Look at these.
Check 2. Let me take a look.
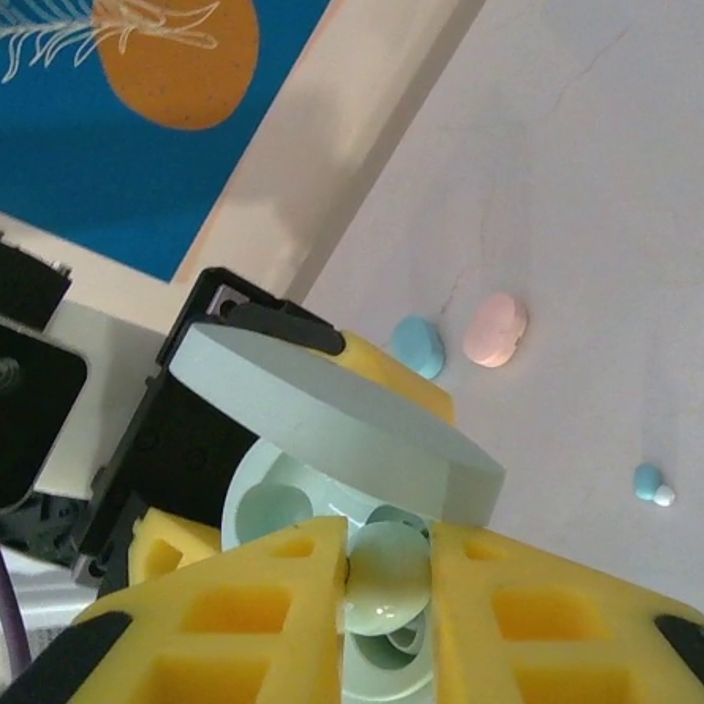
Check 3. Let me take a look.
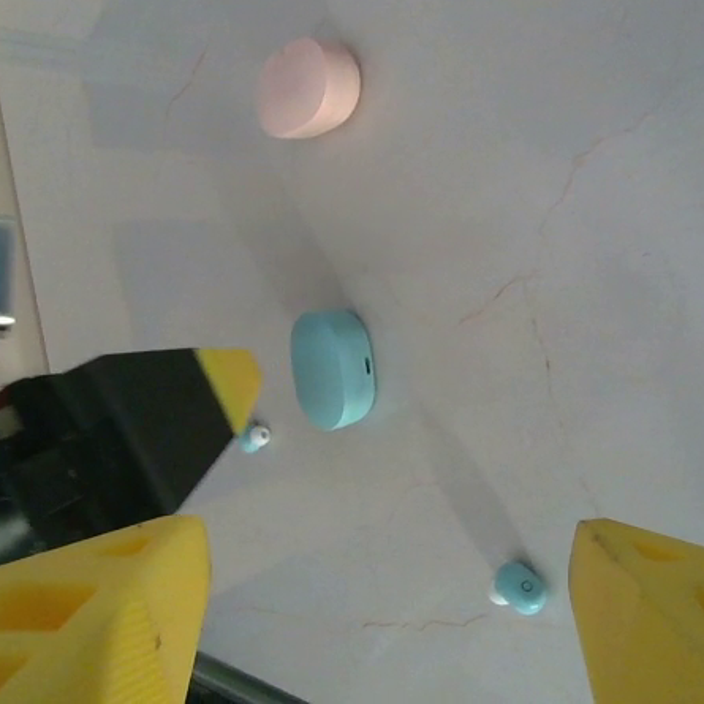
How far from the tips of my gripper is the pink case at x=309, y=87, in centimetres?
23.5cm.
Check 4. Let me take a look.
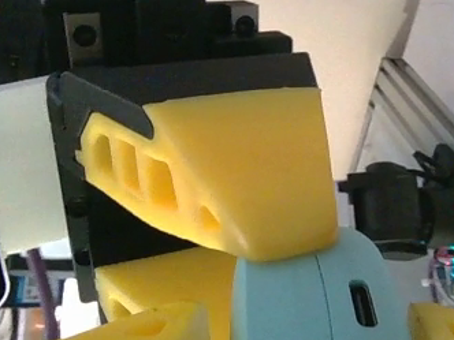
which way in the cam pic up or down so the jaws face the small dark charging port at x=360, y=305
Up.
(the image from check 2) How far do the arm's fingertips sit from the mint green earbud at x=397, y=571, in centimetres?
0.4cm.
